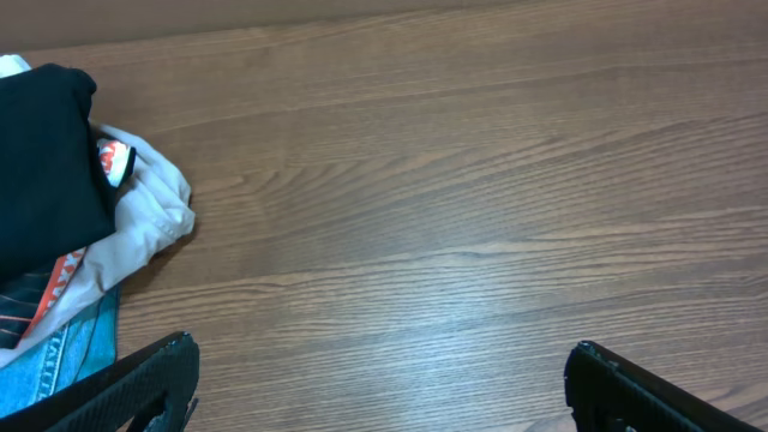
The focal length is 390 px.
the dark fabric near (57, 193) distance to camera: 0.264 m
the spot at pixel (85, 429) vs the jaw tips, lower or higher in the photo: lower
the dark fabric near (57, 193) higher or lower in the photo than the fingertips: higher
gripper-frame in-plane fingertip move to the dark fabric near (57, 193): left by 0.224 m, down by 0.030 m
